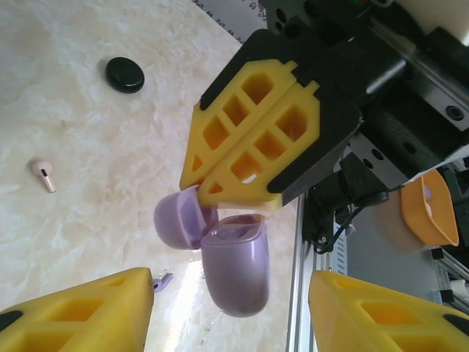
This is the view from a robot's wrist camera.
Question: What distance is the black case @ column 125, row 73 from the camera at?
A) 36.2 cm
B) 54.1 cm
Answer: A

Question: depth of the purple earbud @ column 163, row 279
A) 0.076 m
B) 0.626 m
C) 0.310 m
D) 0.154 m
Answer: C

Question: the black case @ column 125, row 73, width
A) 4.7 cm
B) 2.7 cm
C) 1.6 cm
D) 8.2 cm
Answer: A

